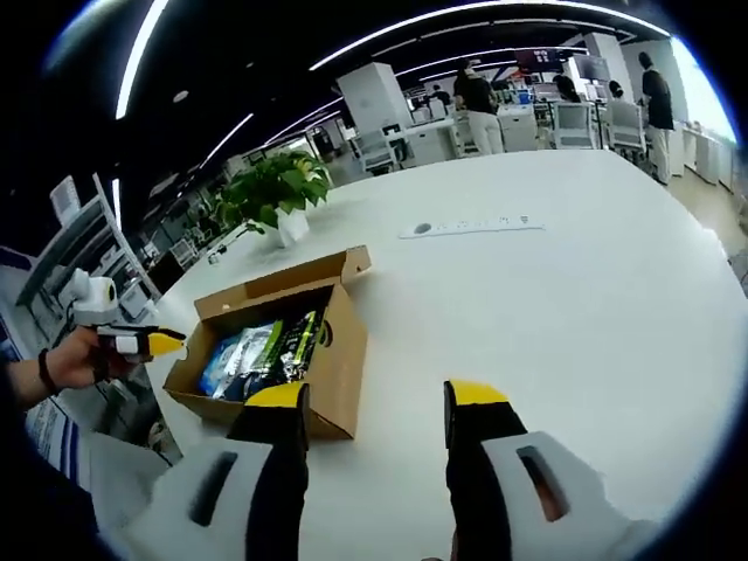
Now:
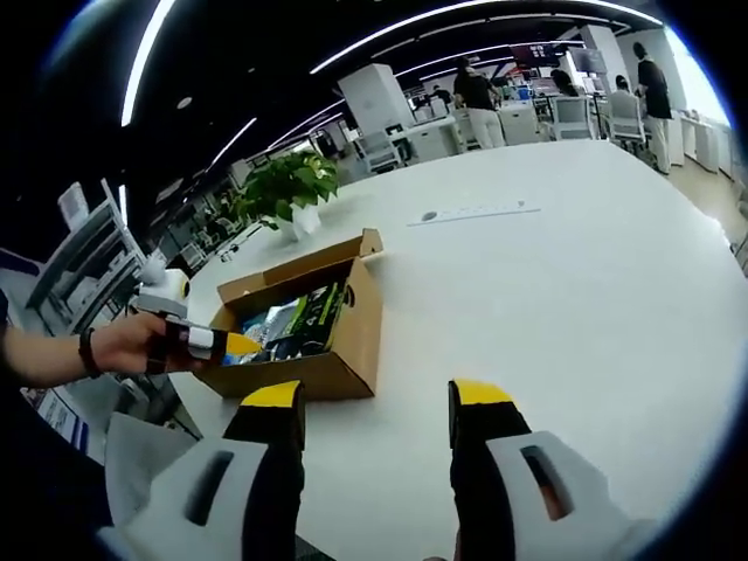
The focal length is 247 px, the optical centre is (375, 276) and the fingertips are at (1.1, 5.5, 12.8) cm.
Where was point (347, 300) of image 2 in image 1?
[324, 339]
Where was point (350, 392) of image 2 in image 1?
[328, 434]
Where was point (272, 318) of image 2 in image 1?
[248, 344]
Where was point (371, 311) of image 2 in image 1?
[351, 345]
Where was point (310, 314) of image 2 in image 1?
[284, 349]
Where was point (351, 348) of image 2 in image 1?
[326, 395]
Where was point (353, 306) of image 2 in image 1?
[330, 345]
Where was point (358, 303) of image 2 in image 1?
[336, 340]
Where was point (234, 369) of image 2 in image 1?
[207, 400]
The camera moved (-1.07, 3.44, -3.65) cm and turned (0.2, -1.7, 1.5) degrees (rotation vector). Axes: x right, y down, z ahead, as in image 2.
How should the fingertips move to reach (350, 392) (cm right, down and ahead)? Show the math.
Match in image 1: (328, 434)
Lens distortion: too large to triangulate
Depth ~ 24.4 cm
Right of the camera ~ -2.7 cm
Down from the camera ~ 12.5 cm
From the fingertips = (right, down, depth) - fingertips = (-2.7, 12.5, 24.4) - (1.1, 5.5, 12.8) = (-3.8, 7.0, 11.6) cm
Would closing now pinch that exact spot? no
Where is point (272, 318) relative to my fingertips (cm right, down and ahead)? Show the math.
Match in image 1: (248, 344)
Lens distortion: too large to triangulate
Depth ~ 33.3 cm
Right of the camera ~ -14.8 cm
Down from the camera ~ 6.1 cm
From the fingertips = (right, down, depth) - fingertips = (-14.8, 6.1, 33.3) - (1.1, 5.5, 12.8) = (-15.9, 0.6, 20.5) cm
Would closing now pinch that exact spot? no
